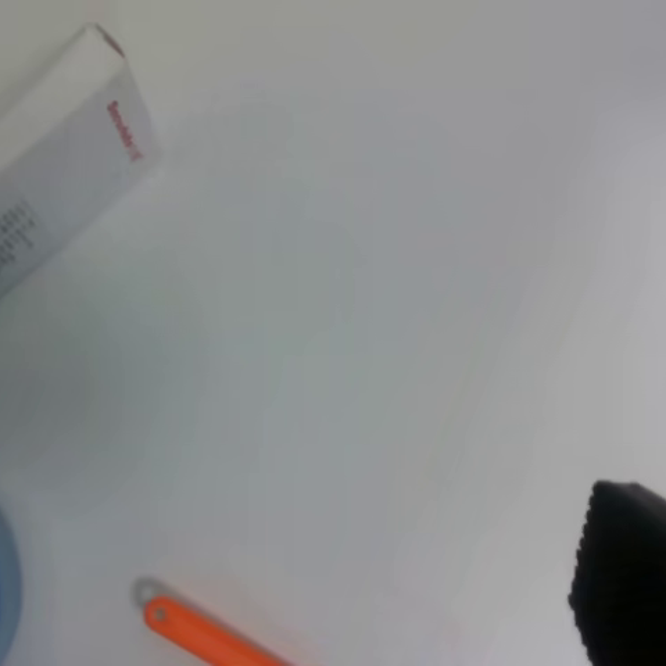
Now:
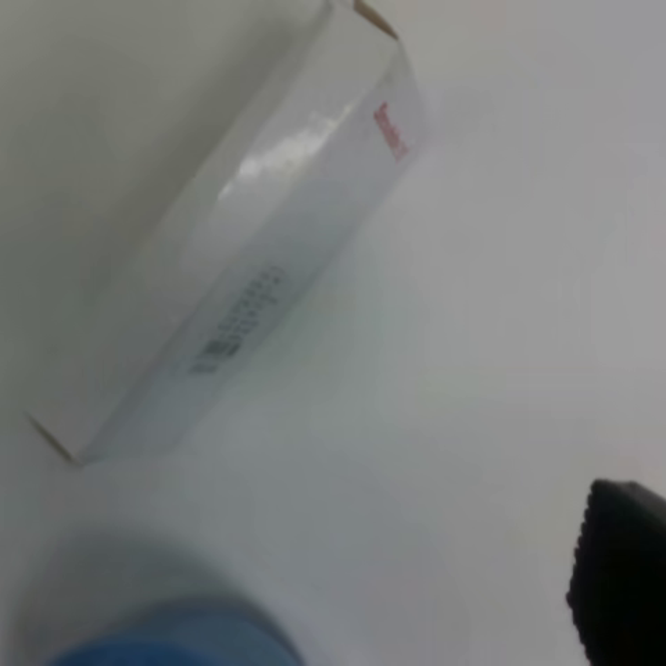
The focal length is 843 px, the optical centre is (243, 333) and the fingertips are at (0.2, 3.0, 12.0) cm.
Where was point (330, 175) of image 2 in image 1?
[72, 144]
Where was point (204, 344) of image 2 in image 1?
out of view
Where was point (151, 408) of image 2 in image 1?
out of view
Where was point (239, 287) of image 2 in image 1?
out of view
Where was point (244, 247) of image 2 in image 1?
[4, 172]
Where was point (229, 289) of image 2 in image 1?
out of view
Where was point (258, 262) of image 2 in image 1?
[13, 194]
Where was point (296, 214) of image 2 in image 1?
[45, 164]
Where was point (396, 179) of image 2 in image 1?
[131, 180]
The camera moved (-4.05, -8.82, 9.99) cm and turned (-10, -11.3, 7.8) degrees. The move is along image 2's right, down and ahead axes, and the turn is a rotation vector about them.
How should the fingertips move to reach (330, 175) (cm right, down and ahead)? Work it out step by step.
Same point in image 1: (72, 144)
Lens distortion: small
With the camera's turn undone = (72, 144) rotated by (10, 11.3, -7.8) degrees = (201, 3)
Disparity in y = 3 - 175 = -172 px
Pixels from centre = 3 - 333 = -330 px
Depth = (focal length * move down - pixels from centre * move ahead) / disparity = (843 * (-8.82) - (-330) * 9.99) / (-172) = (-7435.26 - (-3296.7)) / (-172) = -4138.56 / (-172) = 24.1 cm
Right of the camera = (x - centre x) * depth / focal length = (330 - 243) * 24.1 / 843 = 2.5 cm
Down from the camera = (y - centre y) * depth / focal length = (175 - 333) * 24.1 / 843 = -4.5 cm
Offset = (right, down, depth) - fingertips = (2.5, -4.5, 24.1) - (0.2, 3.0, 12.0) = (2.3, -7.5, 12.1) cm
Would the fingertips close on that exact spot? no
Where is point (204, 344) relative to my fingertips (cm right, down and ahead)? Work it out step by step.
Same point in image 1: out of view, so can't triangulate
Estimated depth: about 25.7 cm
Right of the camera = (x - centre x) * depth / focal length = (204 - 243) * 25.7 / 843 = -1.2 cm
Down from the camera = (y - centre y) * depth / focal length = (344 - 333) * 25.7 / 843 = 0.3 cm
Offset = (right, down, depth) - fingertips = (-1.2, 0.3, 25.7) - (0.2, 3.0, 12.0) = (-1.4, -2.7, 13.7) cm
Would the fingertips close on that exact spot? no
